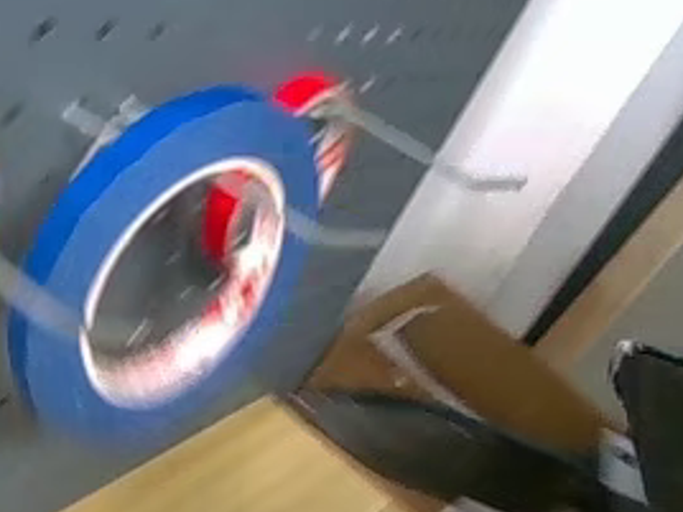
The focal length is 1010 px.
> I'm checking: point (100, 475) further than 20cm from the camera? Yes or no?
Yes
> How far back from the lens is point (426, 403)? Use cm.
25.3cm
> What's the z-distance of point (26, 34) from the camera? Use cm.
23.9cm
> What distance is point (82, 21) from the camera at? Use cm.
25.4cm
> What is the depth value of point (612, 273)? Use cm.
111.0cm
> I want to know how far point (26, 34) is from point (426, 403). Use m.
0.134m
